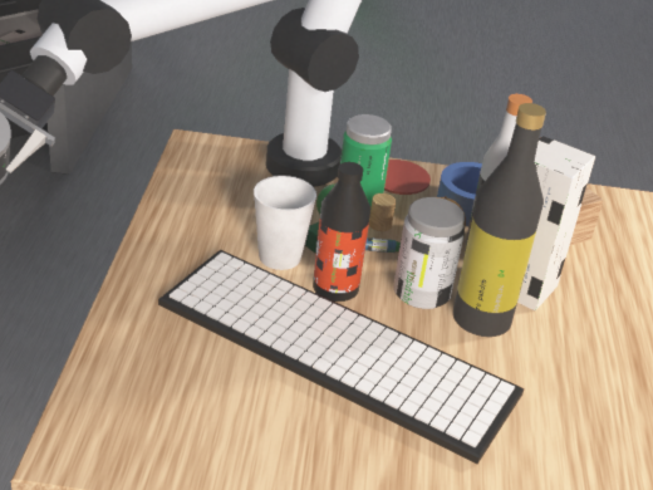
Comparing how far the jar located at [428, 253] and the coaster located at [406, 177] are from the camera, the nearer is the jar.
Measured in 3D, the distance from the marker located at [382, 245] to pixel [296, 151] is 22 centimeters.
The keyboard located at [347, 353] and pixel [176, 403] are 21 centimeters apart.
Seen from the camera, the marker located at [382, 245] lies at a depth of 137 centimeters.
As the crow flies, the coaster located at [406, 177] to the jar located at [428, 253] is 32 centimeters.
